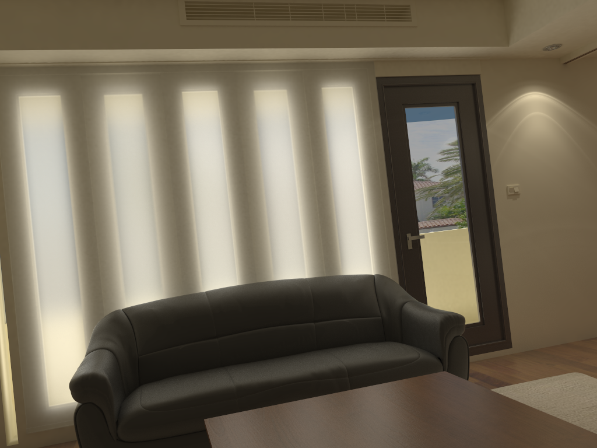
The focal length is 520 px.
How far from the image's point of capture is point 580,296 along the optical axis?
15.5ft

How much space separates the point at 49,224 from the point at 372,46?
2.69m

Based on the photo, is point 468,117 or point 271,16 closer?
point 271,16

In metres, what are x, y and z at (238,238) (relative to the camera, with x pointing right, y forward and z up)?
(-0.46, 3.90, -0.11)

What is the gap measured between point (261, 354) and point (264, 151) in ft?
5.02

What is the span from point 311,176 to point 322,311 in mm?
1096

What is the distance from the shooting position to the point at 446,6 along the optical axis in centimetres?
416

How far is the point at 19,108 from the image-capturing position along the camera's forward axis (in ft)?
11.6

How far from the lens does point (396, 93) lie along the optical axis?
14.3ft

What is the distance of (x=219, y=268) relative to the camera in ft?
12.6

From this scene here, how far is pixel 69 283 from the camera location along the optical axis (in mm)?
3572

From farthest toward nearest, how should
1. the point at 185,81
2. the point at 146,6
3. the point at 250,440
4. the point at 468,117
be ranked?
the point at 468,117
the point at 185,81
the point at 146,6
the point at 250,440

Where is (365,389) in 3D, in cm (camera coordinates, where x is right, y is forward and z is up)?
(31, 242, -77)

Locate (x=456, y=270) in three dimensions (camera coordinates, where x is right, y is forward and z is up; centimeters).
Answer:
(136, 447, -40)

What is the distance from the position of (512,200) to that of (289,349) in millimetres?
2476

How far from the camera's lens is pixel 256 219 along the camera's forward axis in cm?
395

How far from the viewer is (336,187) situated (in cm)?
413

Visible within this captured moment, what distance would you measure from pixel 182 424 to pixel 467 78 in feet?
11.9

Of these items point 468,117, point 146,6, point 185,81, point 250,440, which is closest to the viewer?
point 250,440

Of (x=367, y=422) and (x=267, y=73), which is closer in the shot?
(x=367, y=422)

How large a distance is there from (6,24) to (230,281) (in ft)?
7.37

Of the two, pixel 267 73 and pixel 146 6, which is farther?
pixel 267 73

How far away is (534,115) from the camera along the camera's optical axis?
4.70 m
